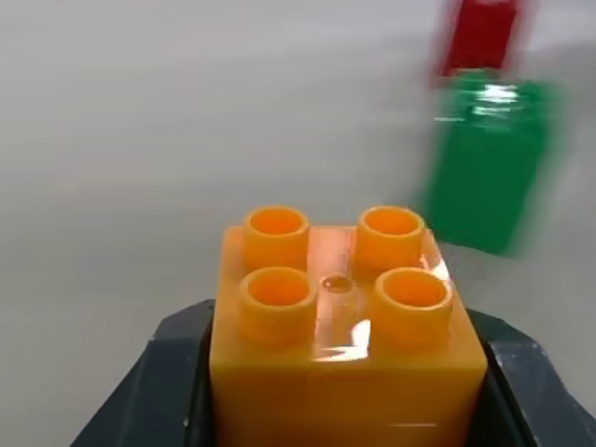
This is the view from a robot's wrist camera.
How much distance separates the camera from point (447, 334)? 7.4 centimeters.
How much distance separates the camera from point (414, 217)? 9.0 centimeters.
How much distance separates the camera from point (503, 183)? 18.2 centimeters.
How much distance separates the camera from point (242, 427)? 7.3 centimeters.
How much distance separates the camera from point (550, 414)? 6.4 centimeters.
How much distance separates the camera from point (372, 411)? 7.2 centimeters.
